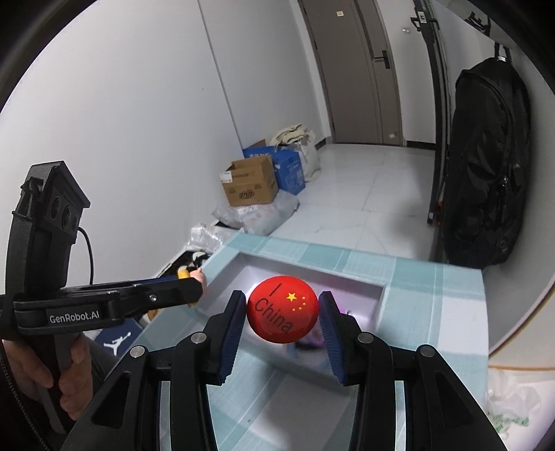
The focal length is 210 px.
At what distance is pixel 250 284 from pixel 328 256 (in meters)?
0.122

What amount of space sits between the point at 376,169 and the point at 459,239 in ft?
4.496

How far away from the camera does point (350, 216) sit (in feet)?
3.656

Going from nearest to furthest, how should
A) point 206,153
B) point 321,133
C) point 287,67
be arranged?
point 206,153, point 287,67, point 321,133

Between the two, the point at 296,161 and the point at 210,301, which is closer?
the point at 210,301

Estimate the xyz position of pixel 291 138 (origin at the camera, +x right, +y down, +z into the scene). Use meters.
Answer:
(0.059, -0.676, 1.298)

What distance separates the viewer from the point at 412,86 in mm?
1403

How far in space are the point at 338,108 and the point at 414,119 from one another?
0.853 m

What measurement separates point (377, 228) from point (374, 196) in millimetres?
322

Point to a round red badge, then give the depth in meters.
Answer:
[283,314], 0.112 meters

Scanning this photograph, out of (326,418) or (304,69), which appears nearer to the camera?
(326,418)

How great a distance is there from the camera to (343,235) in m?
1.004

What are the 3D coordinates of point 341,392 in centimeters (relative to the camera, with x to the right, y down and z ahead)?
(5.4, 13.9, 15.6)

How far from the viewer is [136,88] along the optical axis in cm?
61.0

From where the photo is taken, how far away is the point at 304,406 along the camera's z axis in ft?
0.519

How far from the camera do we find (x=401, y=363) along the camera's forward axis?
62 mm

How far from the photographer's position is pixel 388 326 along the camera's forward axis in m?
0.203

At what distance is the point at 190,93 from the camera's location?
2.818 feet
